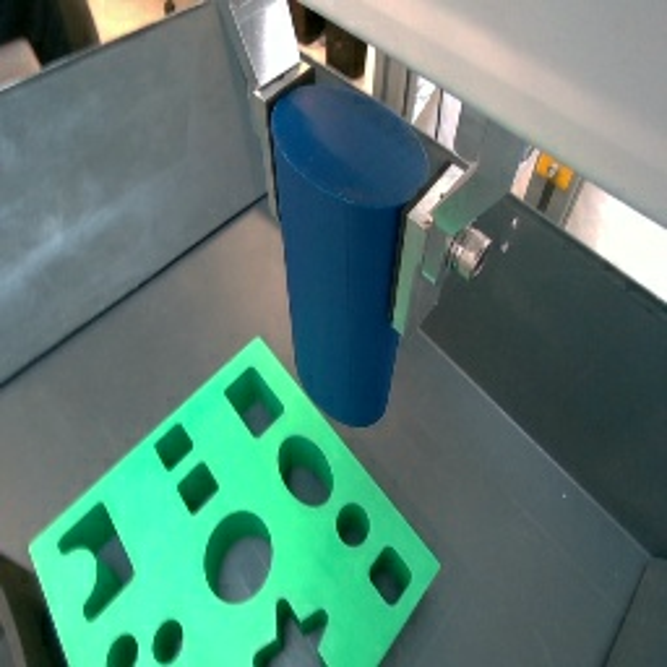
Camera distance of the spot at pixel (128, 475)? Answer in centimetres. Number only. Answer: 34.1
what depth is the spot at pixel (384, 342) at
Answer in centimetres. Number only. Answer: 14.9
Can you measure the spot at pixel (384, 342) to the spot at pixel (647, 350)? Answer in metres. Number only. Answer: 0.276
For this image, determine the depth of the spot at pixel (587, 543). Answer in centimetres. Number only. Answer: 36.1
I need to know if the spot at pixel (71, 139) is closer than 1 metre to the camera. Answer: Yes.
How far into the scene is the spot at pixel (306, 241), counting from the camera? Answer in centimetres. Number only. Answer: 12.5
